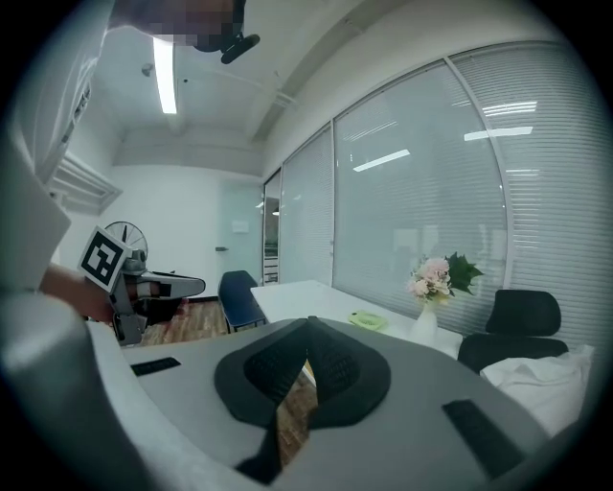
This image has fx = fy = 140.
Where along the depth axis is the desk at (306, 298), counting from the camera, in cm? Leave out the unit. 93.9
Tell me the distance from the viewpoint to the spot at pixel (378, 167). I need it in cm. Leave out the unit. 83.5
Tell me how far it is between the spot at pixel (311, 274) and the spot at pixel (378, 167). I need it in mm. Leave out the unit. 1094
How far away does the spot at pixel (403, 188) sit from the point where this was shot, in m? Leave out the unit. 0.715
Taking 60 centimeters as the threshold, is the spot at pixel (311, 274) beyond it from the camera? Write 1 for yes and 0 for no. 1
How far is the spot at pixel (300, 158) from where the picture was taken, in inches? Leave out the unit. 65.6
